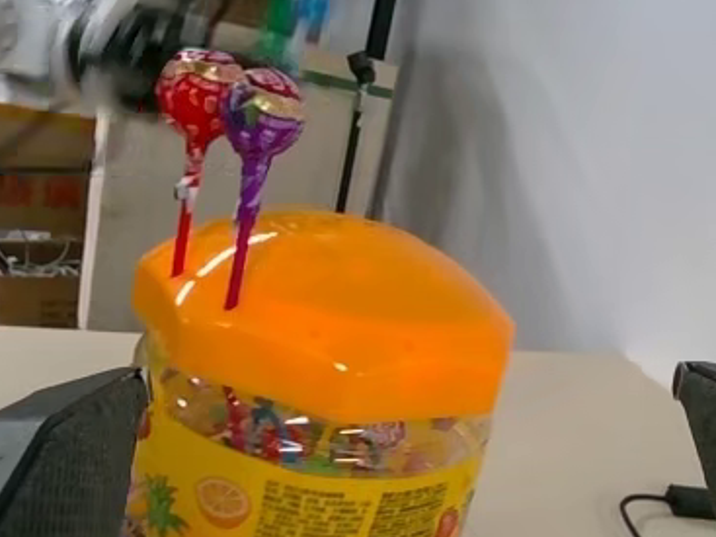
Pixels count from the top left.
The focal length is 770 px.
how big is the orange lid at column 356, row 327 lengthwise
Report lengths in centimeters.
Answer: 13.2 cm
